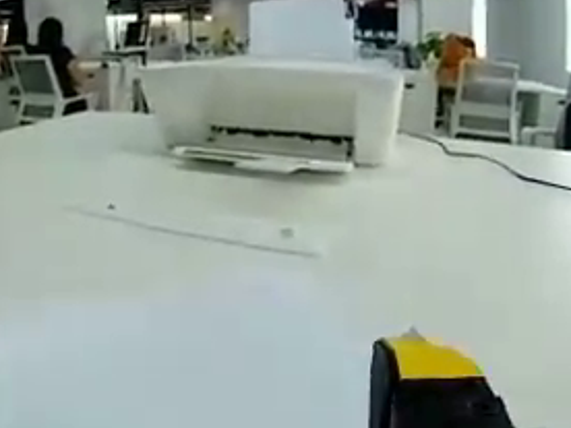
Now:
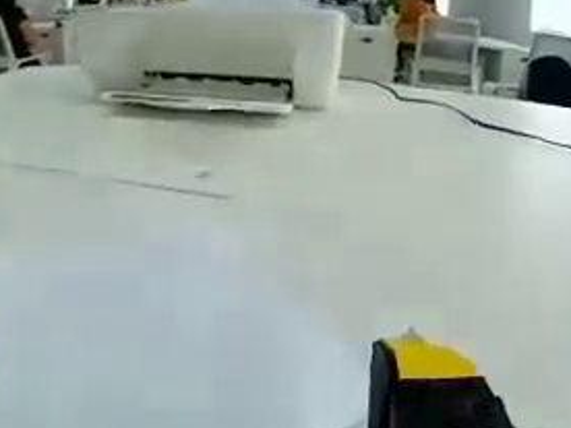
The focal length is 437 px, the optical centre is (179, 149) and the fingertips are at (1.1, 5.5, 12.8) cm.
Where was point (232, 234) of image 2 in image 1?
[288, 287]
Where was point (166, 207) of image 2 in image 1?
[227, 261]
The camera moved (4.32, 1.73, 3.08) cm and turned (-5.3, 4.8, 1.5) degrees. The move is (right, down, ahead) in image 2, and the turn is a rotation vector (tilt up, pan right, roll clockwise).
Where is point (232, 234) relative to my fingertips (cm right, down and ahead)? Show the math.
In image 1: (288, 287)
Lens distortion: too large to triangulate
Depth ≈ 29.2 cm
Right of the camera ≈ 3.7 cm
Down from the camera ≈ 5.8 cm
Offset = (right, down, depth) − fingertips = (3.7, 5.8, 29.2) − (1.1, 5.5, 12.8) = (2.6, 0.3, 16.4) cm
If I closed now, would that point be between the fingertips? no
